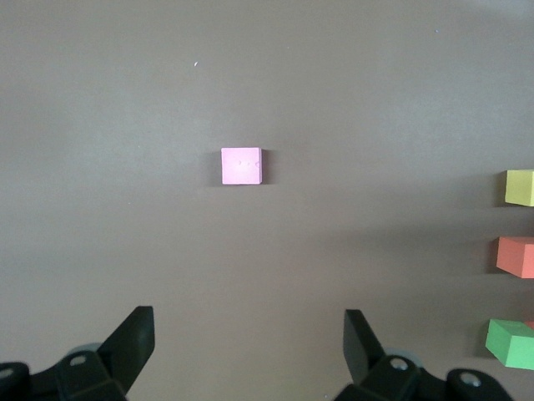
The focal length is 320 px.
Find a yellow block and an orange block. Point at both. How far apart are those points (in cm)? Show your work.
Yellow block: pixel (520, 180), depth ≈ 55.4 cm
Orange block: pixel (516, 250), depth ≈ 55.9 cm
Difference across the image ≈ 12.2 cm
Depth difference = 55.9 - 55.4 = 0.5 cm
Distance = √(difference across the image² + depth difference²) = √(12.2² + 0.5²) = 12.2 cm
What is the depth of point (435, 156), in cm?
58.4
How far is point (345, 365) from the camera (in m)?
0.64
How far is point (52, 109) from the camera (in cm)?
58.7
